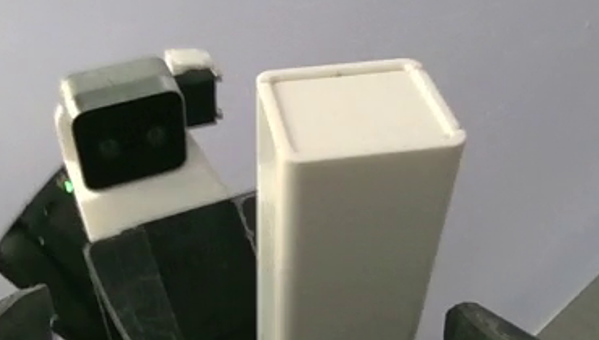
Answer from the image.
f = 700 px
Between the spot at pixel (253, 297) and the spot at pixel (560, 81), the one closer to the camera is the spot at pixel (253, 297).
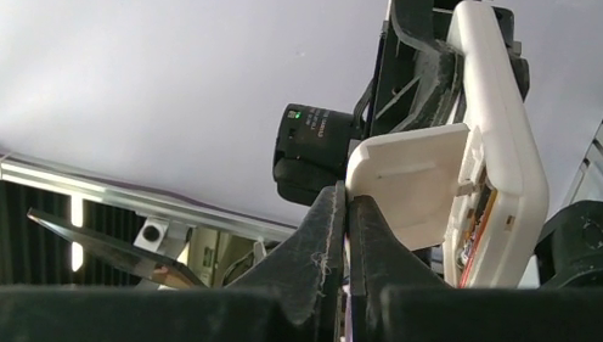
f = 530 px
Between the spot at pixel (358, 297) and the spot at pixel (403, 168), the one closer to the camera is the spot at pixel (358, 297).
